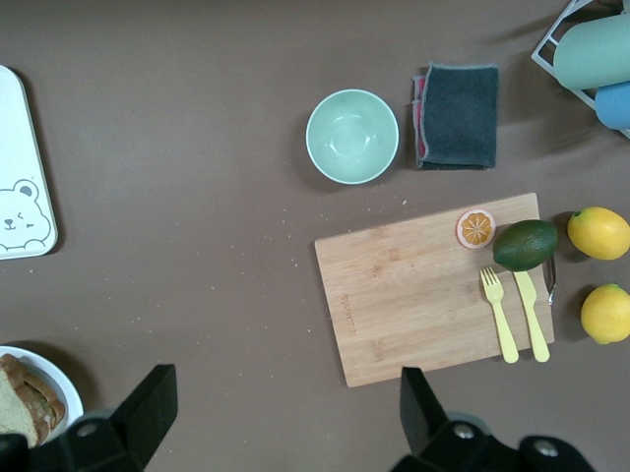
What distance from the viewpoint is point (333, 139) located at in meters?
0.530

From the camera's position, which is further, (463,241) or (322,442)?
(322,442)

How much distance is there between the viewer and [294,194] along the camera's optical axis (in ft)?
1.824

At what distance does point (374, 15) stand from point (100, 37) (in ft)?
1.239

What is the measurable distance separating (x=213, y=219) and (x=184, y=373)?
0.823 ft

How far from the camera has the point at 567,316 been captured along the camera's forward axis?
23.15 inches

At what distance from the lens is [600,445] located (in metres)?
0.624

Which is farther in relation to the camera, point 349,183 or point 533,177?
point 533,177

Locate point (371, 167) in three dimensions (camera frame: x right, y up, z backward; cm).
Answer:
(7.3, 9.5, -51.8)

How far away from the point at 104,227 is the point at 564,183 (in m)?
0.682

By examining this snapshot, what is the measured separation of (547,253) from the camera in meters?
0.497

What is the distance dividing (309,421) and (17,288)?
0.498m

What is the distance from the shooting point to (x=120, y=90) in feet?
1.741

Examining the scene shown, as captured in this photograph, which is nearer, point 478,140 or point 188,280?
point 478,140

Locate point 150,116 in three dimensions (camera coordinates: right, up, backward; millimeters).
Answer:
(-237, 172, -537)

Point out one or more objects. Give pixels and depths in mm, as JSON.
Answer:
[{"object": "avocado", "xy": [524, 245], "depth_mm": 497}, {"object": "cutting board", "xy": [432, 287], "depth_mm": 566}, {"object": "knife", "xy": [532, 315], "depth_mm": 571}, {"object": "fork", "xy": [499, 313], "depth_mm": 570}, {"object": "orange slice", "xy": [474, 229], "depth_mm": 548}]

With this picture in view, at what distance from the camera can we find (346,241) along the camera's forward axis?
1.825 feet

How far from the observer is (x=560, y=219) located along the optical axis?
56.4 cm
